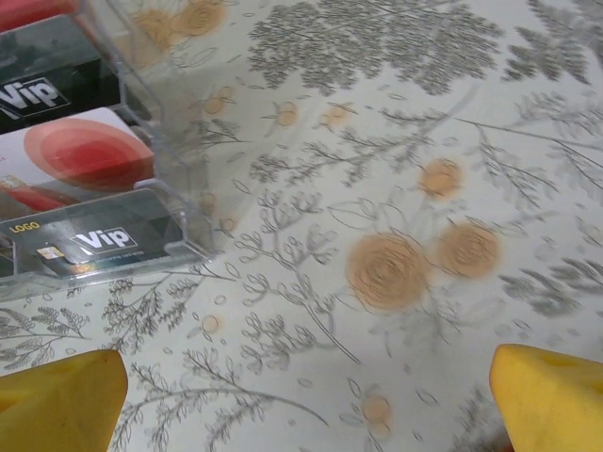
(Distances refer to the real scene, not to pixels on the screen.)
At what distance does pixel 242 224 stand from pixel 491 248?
0.424 feet

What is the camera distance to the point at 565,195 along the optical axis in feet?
0.581

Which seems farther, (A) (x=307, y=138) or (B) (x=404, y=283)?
(A) (x=307, y=138)

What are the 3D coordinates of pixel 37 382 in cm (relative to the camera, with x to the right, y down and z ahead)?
(-5.3, 3.1, 7.3)

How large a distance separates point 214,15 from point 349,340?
0.720 ft

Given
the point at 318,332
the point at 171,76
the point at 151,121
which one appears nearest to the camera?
the point at 151,121

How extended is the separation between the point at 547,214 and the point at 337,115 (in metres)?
0.119

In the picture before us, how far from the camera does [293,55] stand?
222 mm

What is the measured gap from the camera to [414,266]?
184 mm

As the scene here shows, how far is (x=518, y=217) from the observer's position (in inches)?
7.05

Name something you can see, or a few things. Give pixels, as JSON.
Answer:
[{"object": "clear tray", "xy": [179, 179]}]

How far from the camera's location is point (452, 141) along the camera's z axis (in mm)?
193

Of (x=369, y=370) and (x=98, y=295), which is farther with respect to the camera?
(x=98, y=295)

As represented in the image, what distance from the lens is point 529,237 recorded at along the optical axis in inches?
6.94

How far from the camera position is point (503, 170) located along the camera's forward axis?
0.608 ft

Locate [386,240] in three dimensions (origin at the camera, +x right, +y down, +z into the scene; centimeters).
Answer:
(4.2, 0.8, 18.9)

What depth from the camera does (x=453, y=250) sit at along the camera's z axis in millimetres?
182
